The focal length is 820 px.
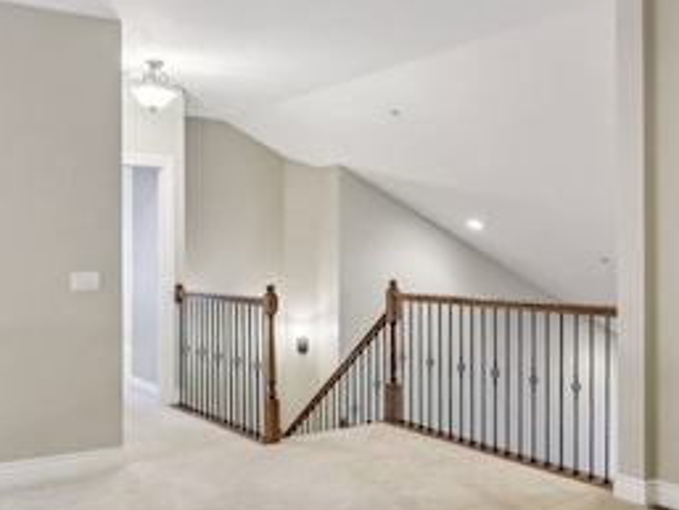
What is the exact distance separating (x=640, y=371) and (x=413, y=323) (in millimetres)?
5045

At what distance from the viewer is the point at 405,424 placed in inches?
236

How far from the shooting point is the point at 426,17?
16.0ft

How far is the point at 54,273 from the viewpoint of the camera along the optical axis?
4.80 m

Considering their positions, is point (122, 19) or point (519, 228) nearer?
point (122, 19)

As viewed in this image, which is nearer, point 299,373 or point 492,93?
point 492,93

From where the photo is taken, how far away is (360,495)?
426 centimetres

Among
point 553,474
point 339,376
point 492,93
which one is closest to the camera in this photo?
point 553,474

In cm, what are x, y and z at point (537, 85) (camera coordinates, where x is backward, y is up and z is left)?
(-544, 114, -136)

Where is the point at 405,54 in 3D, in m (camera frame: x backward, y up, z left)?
(-5.79, 1.42, -0.49)

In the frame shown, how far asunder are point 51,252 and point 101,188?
46 cm

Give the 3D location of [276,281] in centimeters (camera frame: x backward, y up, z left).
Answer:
(-878, -28, 64)

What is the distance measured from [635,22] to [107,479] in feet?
12.3

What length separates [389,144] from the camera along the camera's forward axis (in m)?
7.54

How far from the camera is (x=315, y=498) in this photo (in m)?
4.23

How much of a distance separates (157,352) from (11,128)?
333 cm

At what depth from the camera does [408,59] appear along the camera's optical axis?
5.94 metres

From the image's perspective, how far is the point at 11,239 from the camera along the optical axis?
184 inches

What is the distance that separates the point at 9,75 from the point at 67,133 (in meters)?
0.42

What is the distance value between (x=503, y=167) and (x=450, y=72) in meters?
1.28

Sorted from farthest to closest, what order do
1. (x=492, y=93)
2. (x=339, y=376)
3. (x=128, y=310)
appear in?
(x=128, y=310)
(x=339, y=376)
(x=492, y=93)

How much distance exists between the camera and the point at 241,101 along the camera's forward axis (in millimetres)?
7583
